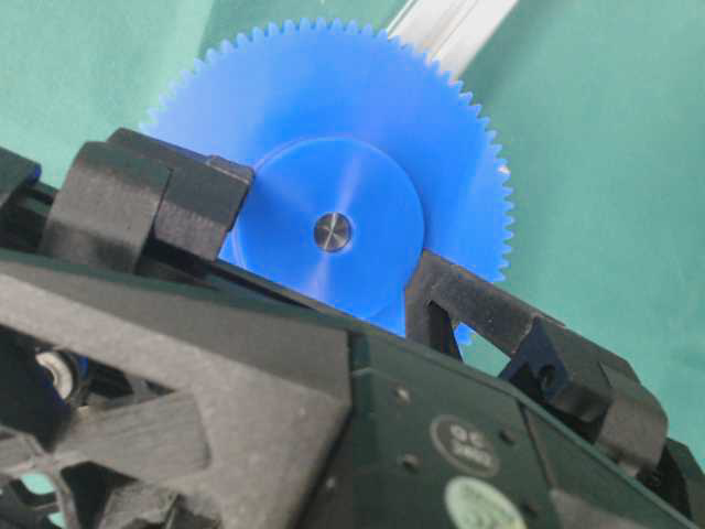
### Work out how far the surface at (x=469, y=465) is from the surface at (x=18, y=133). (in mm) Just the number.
214

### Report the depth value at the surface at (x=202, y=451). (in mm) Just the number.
91

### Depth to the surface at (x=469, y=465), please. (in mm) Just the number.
89

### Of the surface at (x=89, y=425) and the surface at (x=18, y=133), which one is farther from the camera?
surface at (x=18, y=133)

